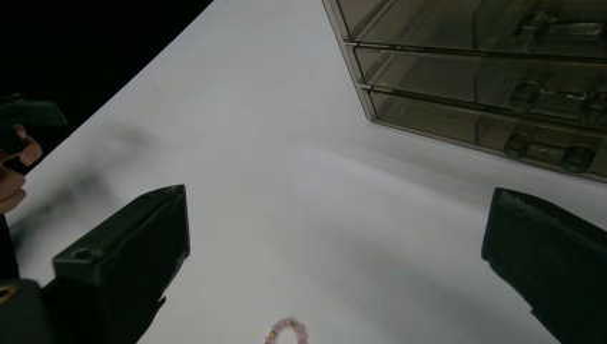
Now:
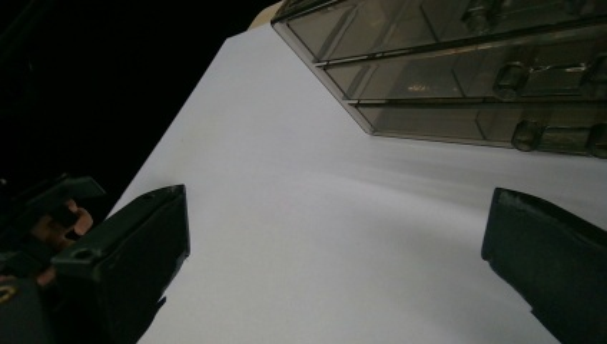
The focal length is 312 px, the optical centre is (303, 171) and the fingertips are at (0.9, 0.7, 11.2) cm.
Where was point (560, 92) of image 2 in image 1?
[561, 113]
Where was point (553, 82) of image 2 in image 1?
[558, 103]
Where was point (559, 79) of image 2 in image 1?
[563, 102]
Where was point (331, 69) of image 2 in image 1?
[359, 51]
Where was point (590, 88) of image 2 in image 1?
[586, 113]
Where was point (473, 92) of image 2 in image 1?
[484, 99]
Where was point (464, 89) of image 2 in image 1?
[478, 96]
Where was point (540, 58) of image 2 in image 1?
[550, 82]
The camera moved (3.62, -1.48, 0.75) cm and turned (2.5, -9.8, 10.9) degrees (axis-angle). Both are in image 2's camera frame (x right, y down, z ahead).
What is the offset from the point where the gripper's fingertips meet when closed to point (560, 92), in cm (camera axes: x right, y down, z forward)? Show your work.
Same point in image 1: (561, 113)
Lens distortion: small
Without the rotation = (561, 113) rotated by (-2.5, 9.8, -10.9) degrees = (644, 57)
Parallax in x = 644 - 560 = 84 px
Pixels from centre = 644 - 303 = 341 px
Depth = (focal length * move right - pixels from centre * move ahead) / parallax = (312 * 3.62 - 341 * 0.75) / 84 = (1129.44 - 255.75) / 84 = 873.69 / 84 = 10.4 cm
Right of the camera = (x - centre x) * depth / focal length = (560 - 303) * 10.4 / 312 = 8.6 cm
Down from the camera = (y - centre y) * depth / focal length = (92 - 171) * 10.4 / 312 = -2.6 cm
Offset = (right, down, depth) - fingertips = (8.6, -2.6, 10.4) - (0.9, 0.7, 11.2) = (7.7, -3.3, -0.8) cm
Between the fingers? no
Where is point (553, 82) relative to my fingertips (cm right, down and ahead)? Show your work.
Same point in image 1: (558, 103)
Lens distortion: small
Without the rotation = (558, 103) rotated by (-2.5, 9.8, -10.9) degrees = (637, 47)
Parallax in x = 637 - 553 = 84 px
Pixels from centre = 637 - 303 = 334 px
Depth = (focal length * move right - pixels from centre * move ahead) / parallax = (312 * 3.62 - 334 * 0.75) / 84 = (1129.44 - 250.5) / 84 = 878.94 / 84 = 10.5 cm
Right of the camera = (x - centre x) * depth / focal length = (553 - 303) * 10.5 / 312 = 8.4 cm
Down from the camera = (y - centre y) * depth / focal length = (82 - 171) * 10.5 / 312 = -3.0 cm
Offset = (right, down, depth) - fingertips = (8.4, -3.0, 10.5) - (0.9, 0.7, 11.2) = (7.5, -3.7, -0.7) cm
Between the fingers? no
